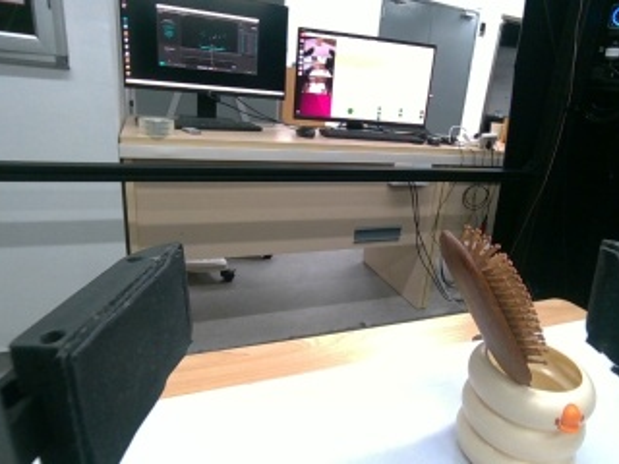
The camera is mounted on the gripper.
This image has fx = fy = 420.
[request] Whats the length of the bristled brush
(A) 76mm
(B) 109mm
(C) 156mm
[reply] B
[request] How wide does the hand have to open to take the bristled brush?
(A) 24mm
(B) 138mm
(C) 77mm
(D) 43mm
[reply] D
[request] How do the bristled brush and the keyboard at (240, 128) compare, which is closer to the camera?
(A) the keyboard
(B) the bristled brush
[reply] B
